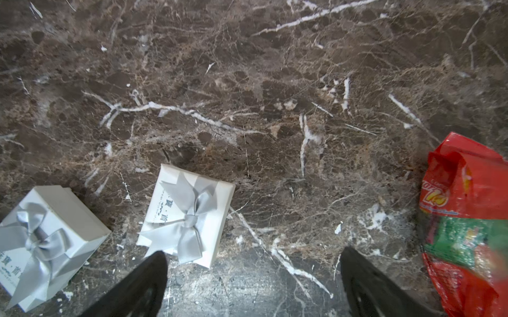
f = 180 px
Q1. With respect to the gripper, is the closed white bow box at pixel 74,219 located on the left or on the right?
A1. left

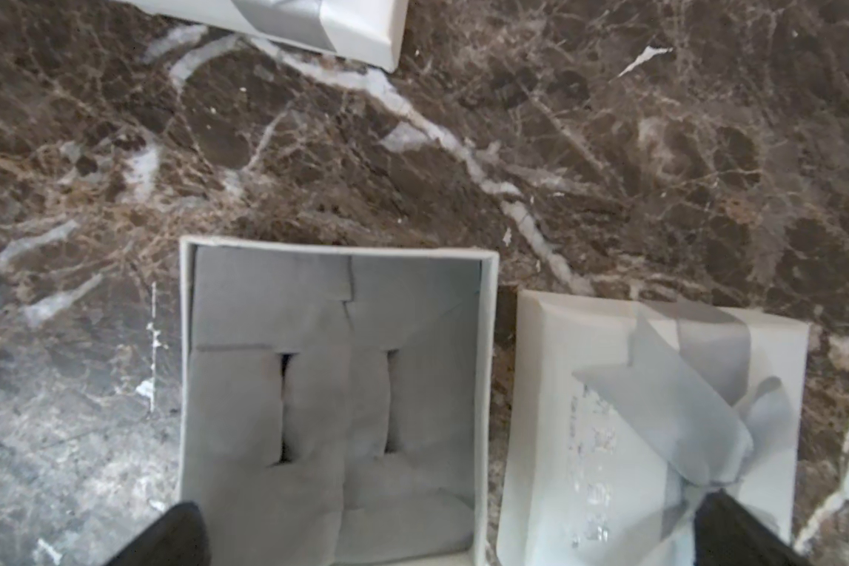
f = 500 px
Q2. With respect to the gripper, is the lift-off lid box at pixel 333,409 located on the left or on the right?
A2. left

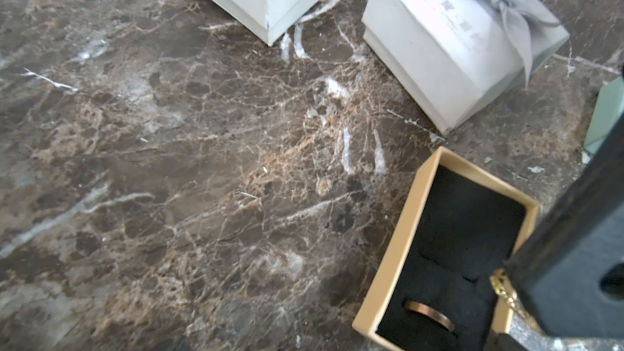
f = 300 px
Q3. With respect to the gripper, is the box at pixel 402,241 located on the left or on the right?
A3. right

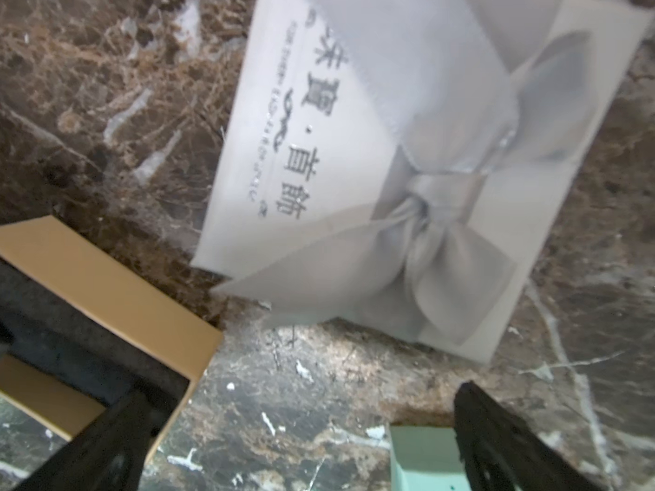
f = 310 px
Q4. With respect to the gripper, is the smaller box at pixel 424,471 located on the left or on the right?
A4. right

